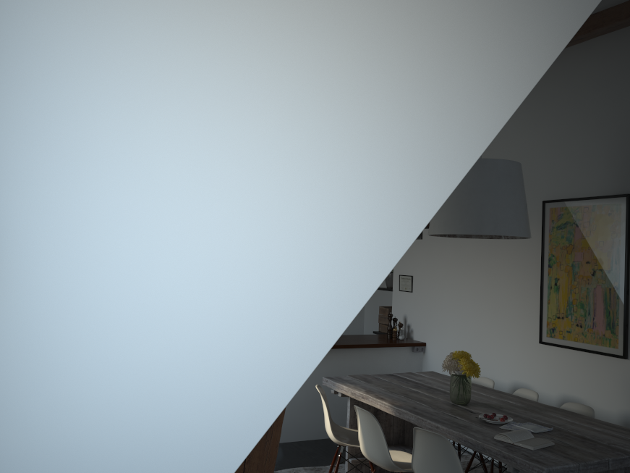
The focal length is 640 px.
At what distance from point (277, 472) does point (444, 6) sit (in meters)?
4.53

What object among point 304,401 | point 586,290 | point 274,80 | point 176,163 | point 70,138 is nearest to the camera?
point 70,138

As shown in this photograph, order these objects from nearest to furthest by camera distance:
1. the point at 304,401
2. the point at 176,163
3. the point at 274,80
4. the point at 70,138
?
1. the point at 70,138
2. the point at 176,163
3. the point at 274,80
4. the point at 304,401

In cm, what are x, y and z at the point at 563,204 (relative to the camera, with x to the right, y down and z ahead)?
(199, -25, 517)

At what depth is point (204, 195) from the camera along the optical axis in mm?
1127

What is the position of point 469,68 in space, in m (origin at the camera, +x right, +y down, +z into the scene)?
(0.33, -0.36, 1.39)

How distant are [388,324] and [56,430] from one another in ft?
21.9

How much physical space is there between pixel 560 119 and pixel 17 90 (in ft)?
16.4

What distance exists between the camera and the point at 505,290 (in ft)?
18.8

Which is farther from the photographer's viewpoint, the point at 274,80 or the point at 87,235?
the point at 274,80

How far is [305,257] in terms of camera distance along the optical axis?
1.21 meters

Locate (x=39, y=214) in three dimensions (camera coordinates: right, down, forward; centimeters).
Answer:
(-44, -4, 101)

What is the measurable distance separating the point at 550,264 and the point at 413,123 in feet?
14.2

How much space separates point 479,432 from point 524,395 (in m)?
1.45

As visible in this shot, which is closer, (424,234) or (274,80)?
(274,80)

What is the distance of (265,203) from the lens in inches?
46.4

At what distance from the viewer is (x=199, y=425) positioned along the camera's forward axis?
1.12 meters

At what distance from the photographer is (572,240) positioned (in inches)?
200

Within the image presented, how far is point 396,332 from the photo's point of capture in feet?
22.6

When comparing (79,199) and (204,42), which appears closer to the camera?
(79,199)

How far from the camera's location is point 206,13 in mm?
1133

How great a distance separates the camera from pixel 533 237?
5.48 m

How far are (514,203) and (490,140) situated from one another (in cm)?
298
